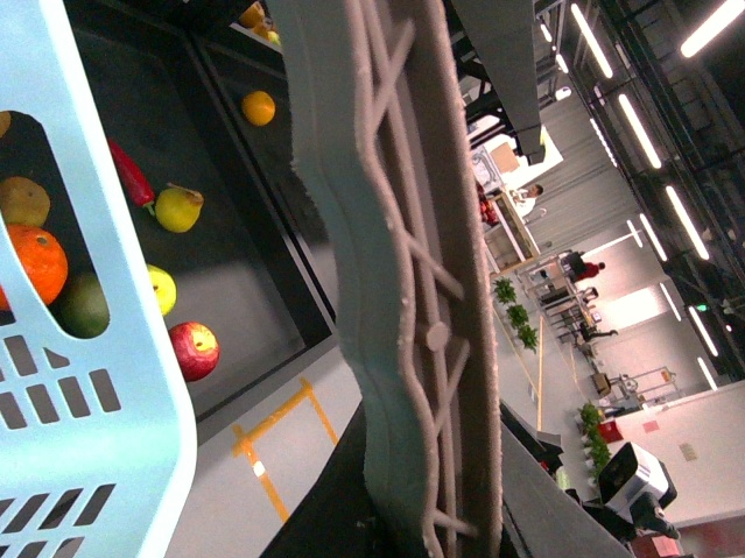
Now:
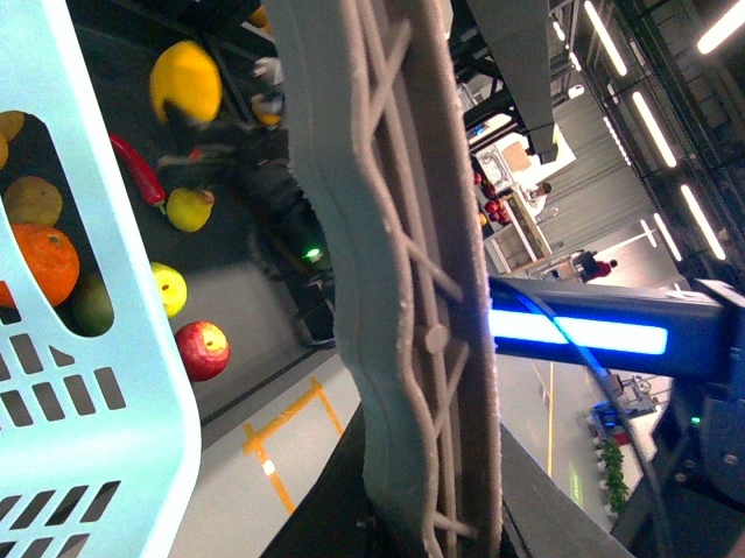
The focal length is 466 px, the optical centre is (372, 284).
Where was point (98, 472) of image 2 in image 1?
[93, 475]
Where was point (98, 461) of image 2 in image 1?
[93, 464]
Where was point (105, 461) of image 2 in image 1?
[100, 464]
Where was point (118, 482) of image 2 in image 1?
[112, 485]
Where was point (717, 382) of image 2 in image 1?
moved
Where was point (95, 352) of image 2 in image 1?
[90, 354]
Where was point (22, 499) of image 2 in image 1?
[16, 502]
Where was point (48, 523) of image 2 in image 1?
[41, 526]
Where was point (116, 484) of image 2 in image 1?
[110, 487]
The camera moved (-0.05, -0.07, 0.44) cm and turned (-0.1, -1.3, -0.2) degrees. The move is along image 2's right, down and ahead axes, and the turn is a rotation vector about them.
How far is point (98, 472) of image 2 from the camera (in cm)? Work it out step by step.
Match in image 1: (93, 475)
Lens distortion: small
Corrected for the turn = (93, 475) rotated by (0.1, 1.3, 0.2) degrees = (107, 471)
Shift in x = 107 - 98 = 9 px, too small to triangulate
Depth by eye ≈ 22.2 cm
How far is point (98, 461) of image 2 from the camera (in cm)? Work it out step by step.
Match in image 1: (93, 464)
Lens distortion: small
Corrected for the turn = (93, 464) rotated by (0.1, 1.3, 0.2) degrees = (107, 460)
Shift in x = 107 - 98 = 9 px, too small to triangulate
Depth by eye ≈ 22.8 cm
